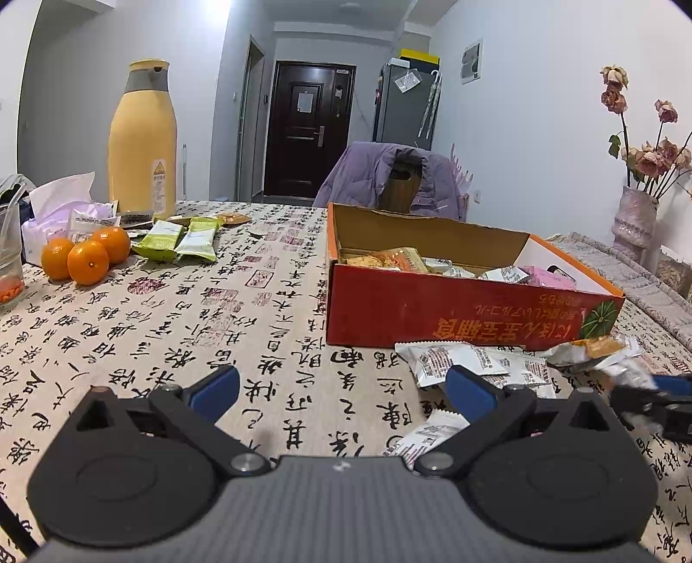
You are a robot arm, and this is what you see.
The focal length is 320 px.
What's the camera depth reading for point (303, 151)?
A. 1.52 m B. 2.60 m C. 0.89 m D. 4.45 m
D.
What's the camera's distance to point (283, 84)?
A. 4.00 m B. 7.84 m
A.
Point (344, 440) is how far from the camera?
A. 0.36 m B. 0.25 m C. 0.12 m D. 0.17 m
D.
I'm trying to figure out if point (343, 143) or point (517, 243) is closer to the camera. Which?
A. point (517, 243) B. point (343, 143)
A.
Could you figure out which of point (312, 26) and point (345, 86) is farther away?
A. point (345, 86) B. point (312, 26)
A.
